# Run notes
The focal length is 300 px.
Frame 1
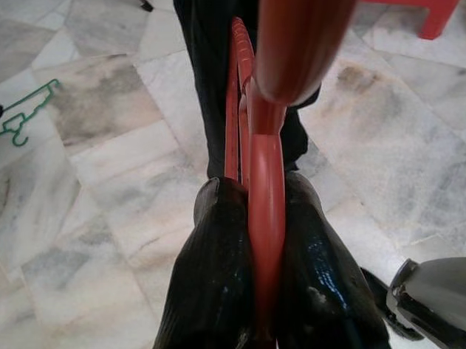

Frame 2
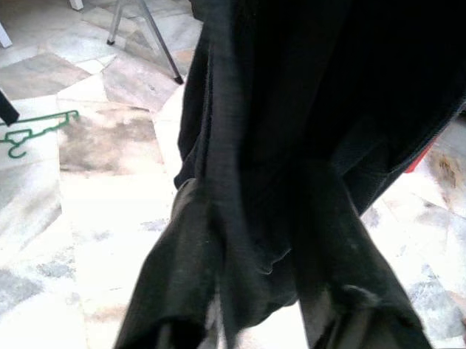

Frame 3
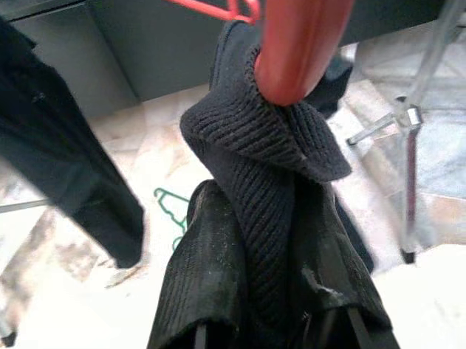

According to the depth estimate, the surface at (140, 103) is 90.6 cm from the camera.
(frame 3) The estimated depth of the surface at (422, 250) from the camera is 69.4 cm.
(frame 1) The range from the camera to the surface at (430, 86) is 83.6 cm.
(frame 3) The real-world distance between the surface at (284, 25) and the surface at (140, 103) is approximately 91.3 cm.
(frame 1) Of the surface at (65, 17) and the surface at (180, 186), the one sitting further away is the surface at (65, 17).
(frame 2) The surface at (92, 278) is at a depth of 71.9 cm.
